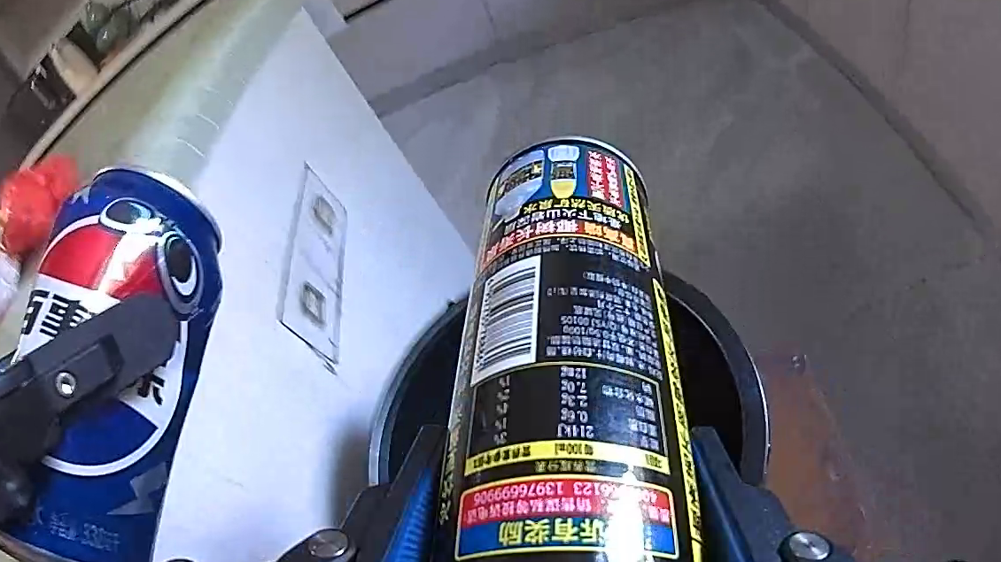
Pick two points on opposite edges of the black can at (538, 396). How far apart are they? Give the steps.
Actual span ≈ 4.4 cm
Edges: (451, 405), (680, 384)
Span in the image = √((680 − 451)² + (405 − 384)²) = 230 px
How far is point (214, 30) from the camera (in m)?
0.375
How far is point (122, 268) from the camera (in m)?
0.108
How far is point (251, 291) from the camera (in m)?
0.348
